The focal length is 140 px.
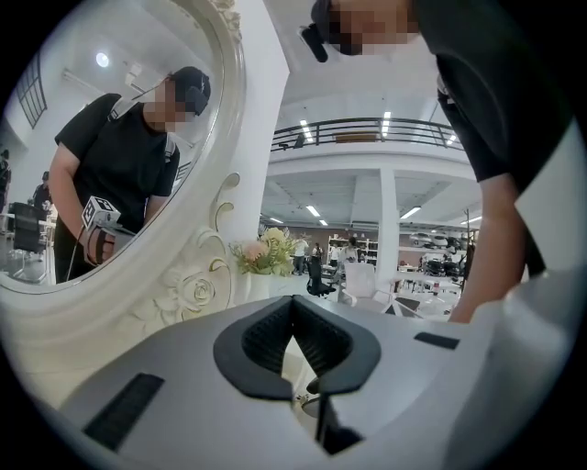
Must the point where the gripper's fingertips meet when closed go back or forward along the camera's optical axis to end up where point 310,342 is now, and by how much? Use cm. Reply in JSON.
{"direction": "back", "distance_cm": 3.0}

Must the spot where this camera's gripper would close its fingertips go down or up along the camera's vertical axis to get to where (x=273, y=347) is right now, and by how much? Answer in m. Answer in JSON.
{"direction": "down", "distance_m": 0.024}

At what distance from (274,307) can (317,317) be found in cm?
3.1

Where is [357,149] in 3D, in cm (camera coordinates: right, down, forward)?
(109.9, -142.2, 202.6)

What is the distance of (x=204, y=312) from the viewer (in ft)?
0.645

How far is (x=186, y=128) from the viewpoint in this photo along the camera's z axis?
0.547 feet

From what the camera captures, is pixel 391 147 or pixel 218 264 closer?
pixel 218 264

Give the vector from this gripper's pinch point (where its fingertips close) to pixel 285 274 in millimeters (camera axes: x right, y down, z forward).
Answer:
(-25, 49, 221)

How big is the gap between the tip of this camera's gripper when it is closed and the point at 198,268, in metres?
0.186

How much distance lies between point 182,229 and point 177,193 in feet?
0.177

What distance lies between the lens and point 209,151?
19.2 centimetres

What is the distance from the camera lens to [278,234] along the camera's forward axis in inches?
13.33

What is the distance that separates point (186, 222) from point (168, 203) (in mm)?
38

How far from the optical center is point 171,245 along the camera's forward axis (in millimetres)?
147

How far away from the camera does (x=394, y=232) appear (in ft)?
5.637

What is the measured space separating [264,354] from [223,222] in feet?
0.776

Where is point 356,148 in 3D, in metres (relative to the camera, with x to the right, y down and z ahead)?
(1.090, -1.445, 2.036)

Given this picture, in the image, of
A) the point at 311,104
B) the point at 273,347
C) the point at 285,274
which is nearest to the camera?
the point at 273,347

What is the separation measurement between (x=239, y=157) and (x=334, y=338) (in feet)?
1.178

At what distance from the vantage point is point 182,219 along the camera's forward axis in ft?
0.529

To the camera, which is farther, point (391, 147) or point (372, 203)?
point (372, 203)

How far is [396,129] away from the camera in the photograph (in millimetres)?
2067

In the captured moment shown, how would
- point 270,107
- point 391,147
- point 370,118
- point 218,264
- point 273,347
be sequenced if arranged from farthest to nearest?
point 370,118
point 391,147
point 270,107
point 218,264
point 273,347

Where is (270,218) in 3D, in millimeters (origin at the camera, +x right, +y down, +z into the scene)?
(-769, -455, 4619)

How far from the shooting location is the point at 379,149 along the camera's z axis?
1864 millimetres

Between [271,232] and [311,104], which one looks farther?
[311,104]

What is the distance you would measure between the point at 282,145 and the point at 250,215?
3341 millimetres
